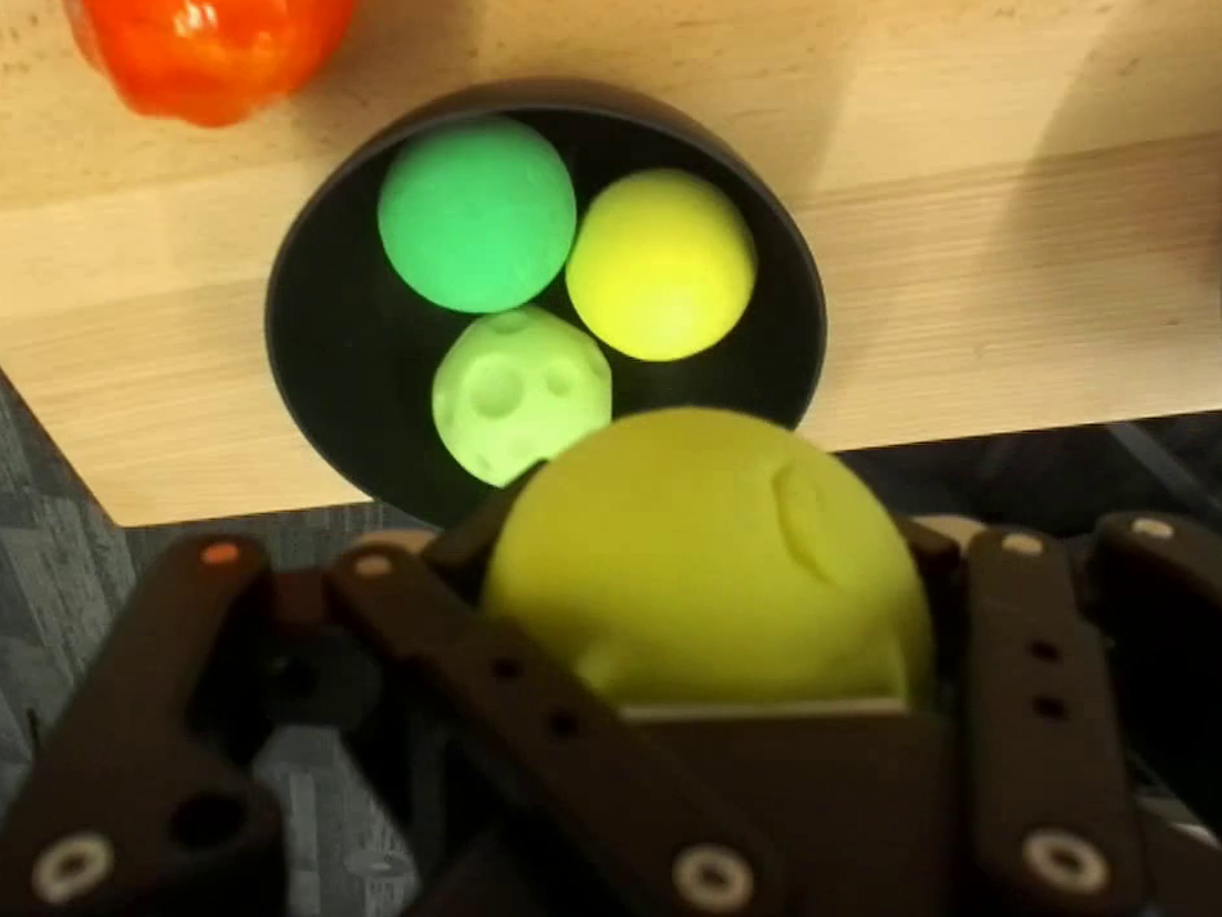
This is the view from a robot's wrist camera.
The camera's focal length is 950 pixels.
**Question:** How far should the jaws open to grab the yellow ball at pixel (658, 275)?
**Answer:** 0.055m

